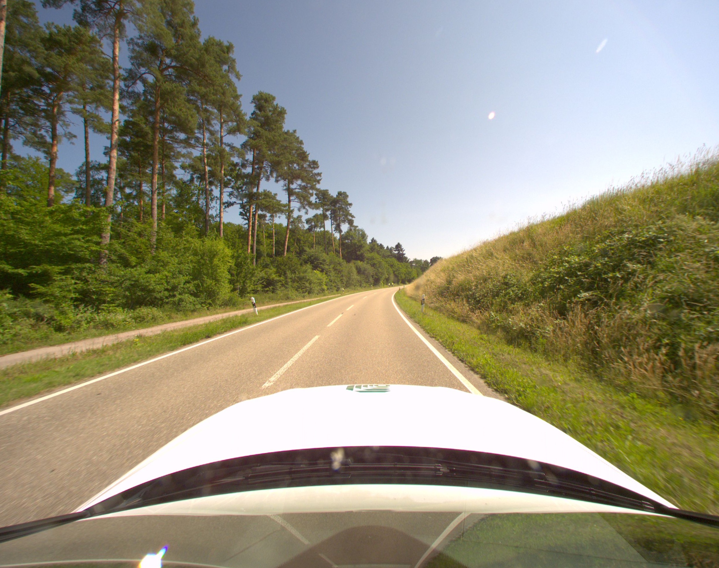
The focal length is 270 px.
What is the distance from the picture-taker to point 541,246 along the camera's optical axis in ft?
39.4

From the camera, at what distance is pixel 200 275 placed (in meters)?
21.1

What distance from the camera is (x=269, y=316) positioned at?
12.9 metres

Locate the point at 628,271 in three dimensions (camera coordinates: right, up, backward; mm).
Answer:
(5780, 225, -5877)

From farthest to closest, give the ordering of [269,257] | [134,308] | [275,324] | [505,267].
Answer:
[269,257] → [134,308] → [505,267] → [275,324]

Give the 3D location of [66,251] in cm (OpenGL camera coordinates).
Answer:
(-1410, 144, -1273)

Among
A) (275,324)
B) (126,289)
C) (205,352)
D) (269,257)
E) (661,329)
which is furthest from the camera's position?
(269,257)

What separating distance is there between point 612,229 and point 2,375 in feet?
49.8

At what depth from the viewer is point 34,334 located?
958cm

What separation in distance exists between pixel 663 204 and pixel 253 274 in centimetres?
3191

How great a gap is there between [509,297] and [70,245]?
1841 centimetres

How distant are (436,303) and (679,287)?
10506mm

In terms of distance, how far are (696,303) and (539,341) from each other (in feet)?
7.89

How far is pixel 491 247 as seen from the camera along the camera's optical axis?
17.5 metres

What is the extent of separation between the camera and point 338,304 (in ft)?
67.7

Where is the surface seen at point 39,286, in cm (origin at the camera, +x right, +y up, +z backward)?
(-1535, -17, -1270)

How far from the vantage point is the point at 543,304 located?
664 centimetres

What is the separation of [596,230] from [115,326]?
66.2 feet

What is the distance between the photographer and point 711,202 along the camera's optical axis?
20.3ft

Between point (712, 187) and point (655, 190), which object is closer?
point (712, 187)

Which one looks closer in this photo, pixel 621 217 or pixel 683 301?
pixel 683 301

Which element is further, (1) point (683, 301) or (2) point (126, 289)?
(2) point (126, 289)

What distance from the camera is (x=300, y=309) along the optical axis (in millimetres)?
16687
